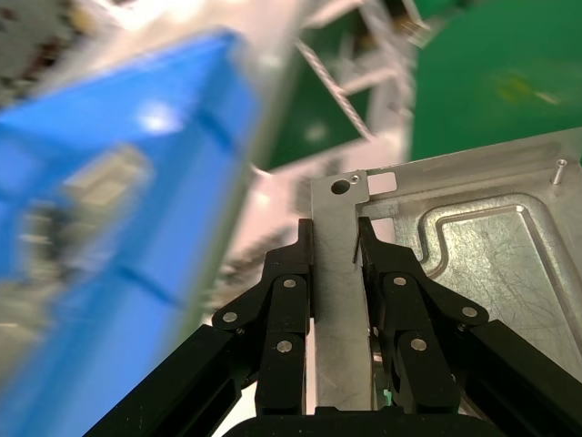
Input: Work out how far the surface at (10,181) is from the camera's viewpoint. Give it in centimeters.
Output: approx. 46.1 cm
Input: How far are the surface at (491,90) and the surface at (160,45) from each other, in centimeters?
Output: approx. 51.2 cm
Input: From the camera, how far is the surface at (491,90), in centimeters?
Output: approx. 59.0 cm
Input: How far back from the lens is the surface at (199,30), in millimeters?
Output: approx. 563 mm
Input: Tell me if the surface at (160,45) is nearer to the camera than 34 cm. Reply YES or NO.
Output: NO
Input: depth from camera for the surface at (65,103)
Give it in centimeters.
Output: approx. 39.2 cm
